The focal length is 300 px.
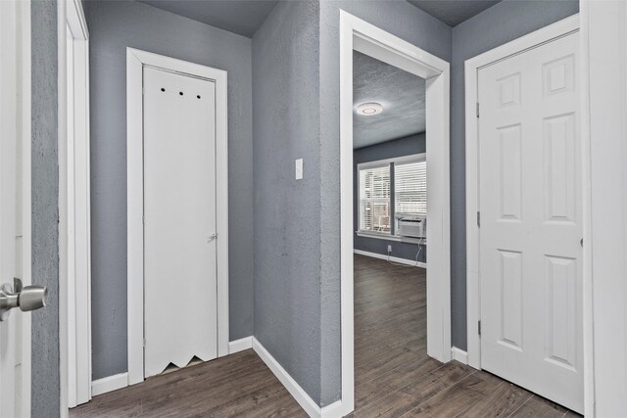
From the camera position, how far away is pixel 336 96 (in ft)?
5.41

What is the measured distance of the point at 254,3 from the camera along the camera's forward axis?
2051 mm

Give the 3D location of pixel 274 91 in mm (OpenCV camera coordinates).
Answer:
(-267, -811, 2086)

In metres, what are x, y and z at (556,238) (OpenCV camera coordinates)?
(1.42, 0.17, 1.76)

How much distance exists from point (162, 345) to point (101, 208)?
1.01 m

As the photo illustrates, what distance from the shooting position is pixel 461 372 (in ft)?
6.82

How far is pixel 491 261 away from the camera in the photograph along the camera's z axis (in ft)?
6.73

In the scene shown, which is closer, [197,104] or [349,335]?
[349,335]

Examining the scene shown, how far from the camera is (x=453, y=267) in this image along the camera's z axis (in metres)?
2.27

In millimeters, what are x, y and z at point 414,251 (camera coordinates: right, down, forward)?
(1966, 817, 5863)

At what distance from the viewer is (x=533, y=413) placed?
5.49 feet

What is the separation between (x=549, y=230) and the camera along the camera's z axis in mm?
1788

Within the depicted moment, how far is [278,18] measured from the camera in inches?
79.9

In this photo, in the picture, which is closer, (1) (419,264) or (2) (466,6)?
(2) (466,6)

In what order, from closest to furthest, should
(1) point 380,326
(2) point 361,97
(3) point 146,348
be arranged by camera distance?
(3) point 146,348
(1) point 380,326
(2) point 361,97

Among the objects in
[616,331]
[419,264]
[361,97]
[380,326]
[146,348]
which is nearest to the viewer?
[616,331]

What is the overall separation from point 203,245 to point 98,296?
2.28ft

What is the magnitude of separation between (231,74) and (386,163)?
4605 mm

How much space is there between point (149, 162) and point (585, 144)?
7.26 feet

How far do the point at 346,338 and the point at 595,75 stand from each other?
59.5 inches

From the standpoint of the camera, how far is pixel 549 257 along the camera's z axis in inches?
70.7

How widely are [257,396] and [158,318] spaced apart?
0.86 metres
